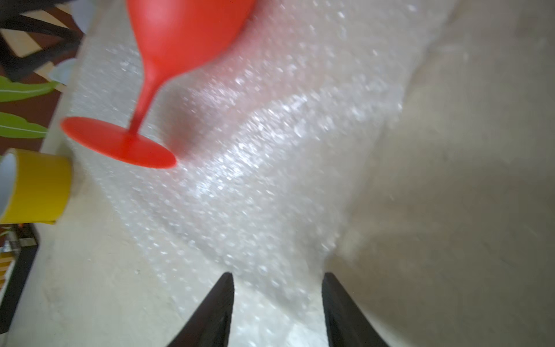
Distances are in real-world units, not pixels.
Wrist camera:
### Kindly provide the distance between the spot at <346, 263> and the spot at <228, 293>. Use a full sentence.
The direct distance between the spot at <346, 263> and the spot at <228, 293> works out to 0.067 m.

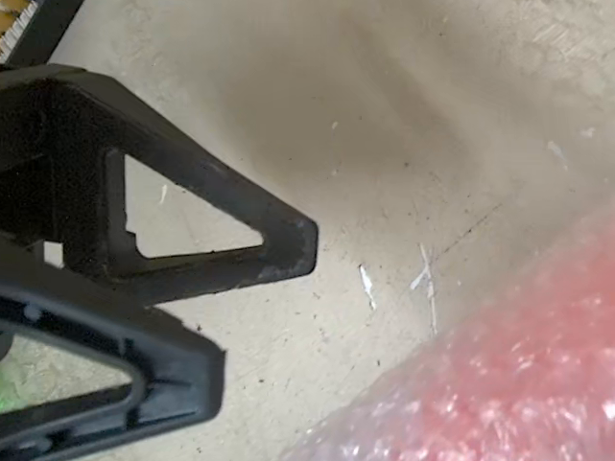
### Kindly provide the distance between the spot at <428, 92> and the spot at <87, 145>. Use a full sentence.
The direct distance between the spot at <428, 92> and the spot at <87, 145> works out to 0.121 m.

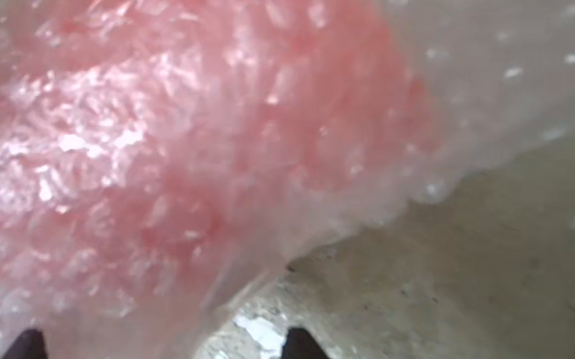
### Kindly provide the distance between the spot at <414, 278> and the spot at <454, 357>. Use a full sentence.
The direct distance between the spot at <414, 278> and the spot at <454, 357> works out to 0.022 m.

